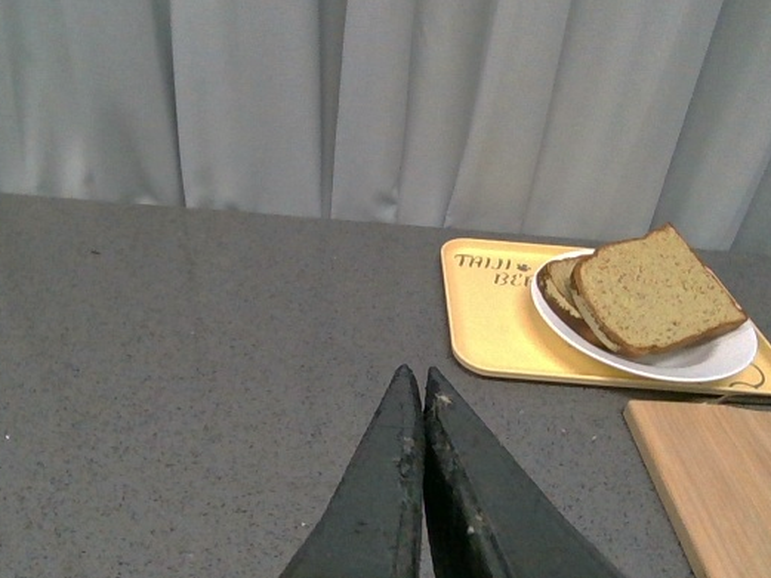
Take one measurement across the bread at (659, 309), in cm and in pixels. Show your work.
Real size ≈ 11.2 cm
Edges: (636, 239), (673, 350)
Size in pixels = √((673 − 636)² + (350 − 239)²) = 117 px
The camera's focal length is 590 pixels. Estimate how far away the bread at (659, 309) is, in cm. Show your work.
Depth = focal length × real size / size in pixels = 590 × 11.2 / 117 = 56.5 cm
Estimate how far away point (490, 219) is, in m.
0.734
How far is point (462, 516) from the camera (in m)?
0.070
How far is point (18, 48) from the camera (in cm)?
66.2
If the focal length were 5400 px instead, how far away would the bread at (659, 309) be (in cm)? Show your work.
Depth = focal length × real size / size in pixels = 5400 × 11.2 / 117 = 516.9 cm
